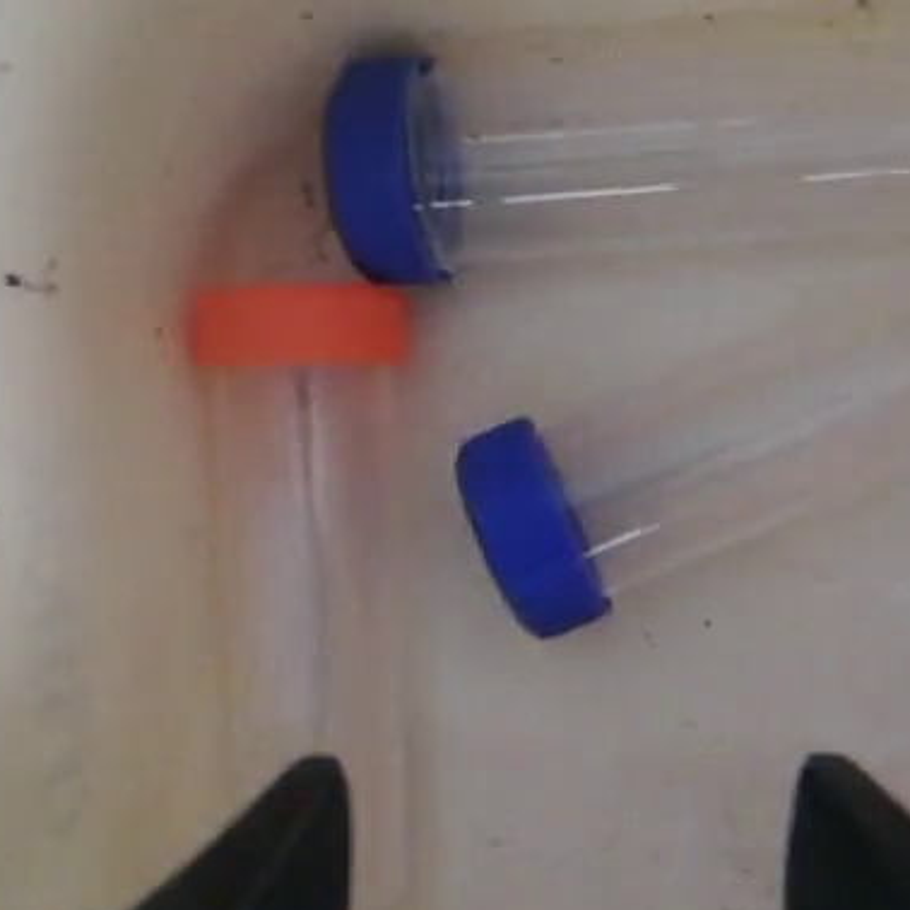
**Question:** Point to an orange-capped tube. Format: JSON
**Answer:** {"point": [294, 323]}

